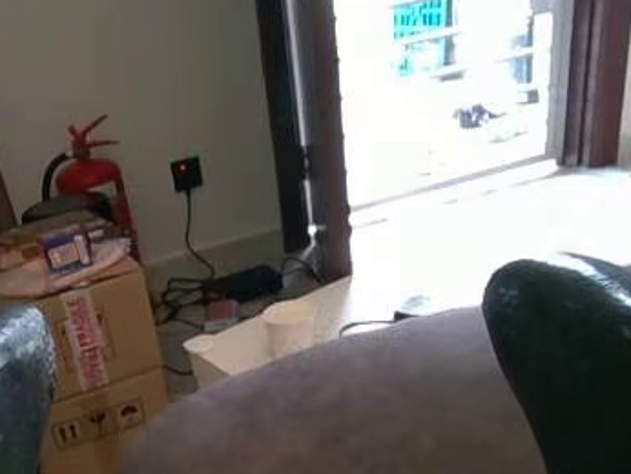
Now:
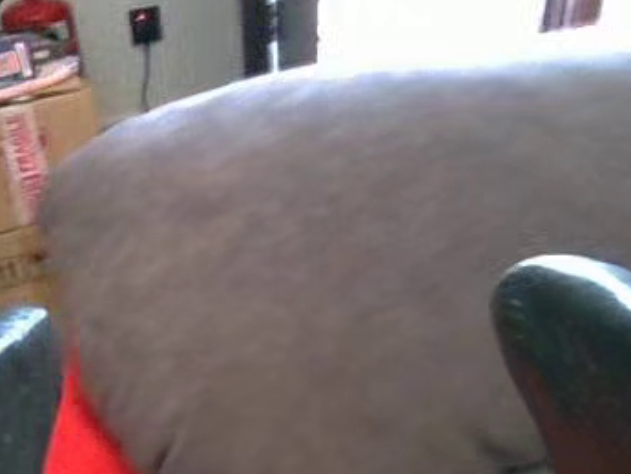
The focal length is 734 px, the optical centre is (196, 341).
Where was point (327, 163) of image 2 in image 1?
out of view
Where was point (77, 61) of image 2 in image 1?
[128, 238]
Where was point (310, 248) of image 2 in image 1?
out of view
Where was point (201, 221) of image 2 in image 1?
out of view
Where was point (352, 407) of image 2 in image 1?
out of view
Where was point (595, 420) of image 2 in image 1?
on the gripper
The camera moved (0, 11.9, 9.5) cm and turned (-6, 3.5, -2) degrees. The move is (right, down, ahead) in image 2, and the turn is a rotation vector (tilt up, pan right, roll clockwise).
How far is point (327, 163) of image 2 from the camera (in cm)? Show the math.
Match in image 1: out of view, so can't triangulate
Depth ≈ 32.2 cm
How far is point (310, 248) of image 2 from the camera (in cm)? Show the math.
Match in image 1: out of view, so can't triangulate
Depth ≈ 30.1 cm
